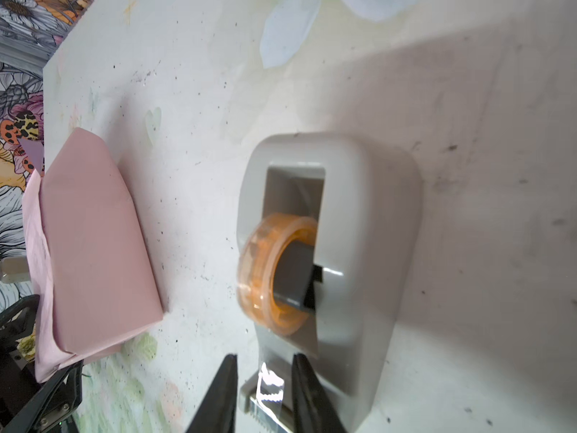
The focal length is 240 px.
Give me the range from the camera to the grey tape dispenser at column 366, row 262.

6.9 cm

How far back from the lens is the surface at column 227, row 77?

17.1 cm

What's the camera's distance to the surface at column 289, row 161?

8.1 cm

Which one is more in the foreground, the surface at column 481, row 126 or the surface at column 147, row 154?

The surface at column 481, row 126

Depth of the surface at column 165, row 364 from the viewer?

22.4 cm

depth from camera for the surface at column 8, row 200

55.1 cm

